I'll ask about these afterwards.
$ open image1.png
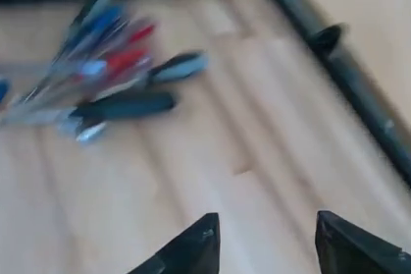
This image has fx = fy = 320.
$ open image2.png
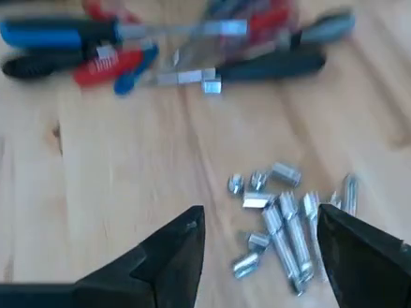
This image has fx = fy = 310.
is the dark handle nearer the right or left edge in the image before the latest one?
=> Left.
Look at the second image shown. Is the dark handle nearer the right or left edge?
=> Right.
